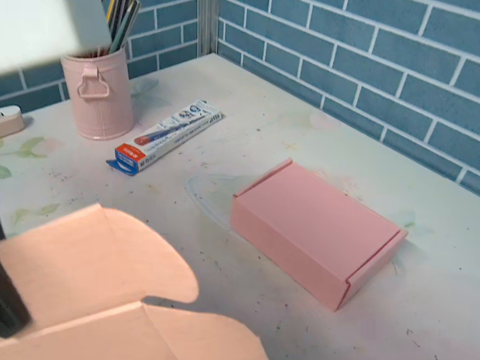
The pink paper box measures 109 mm across.
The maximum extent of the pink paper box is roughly 156 mm.
